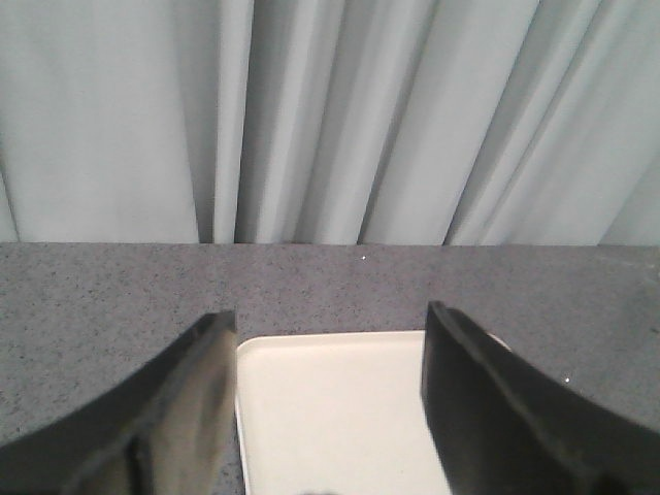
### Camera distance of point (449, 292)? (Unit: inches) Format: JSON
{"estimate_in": 26}

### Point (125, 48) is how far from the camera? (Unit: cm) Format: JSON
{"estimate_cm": 47}

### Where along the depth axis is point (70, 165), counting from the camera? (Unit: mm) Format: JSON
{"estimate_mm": 532}

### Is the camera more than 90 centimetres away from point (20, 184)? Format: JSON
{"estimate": false}

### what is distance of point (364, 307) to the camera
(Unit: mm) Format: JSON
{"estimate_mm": 585}

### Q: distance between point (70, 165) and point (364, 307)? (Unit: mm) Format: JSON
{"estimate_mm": 353}

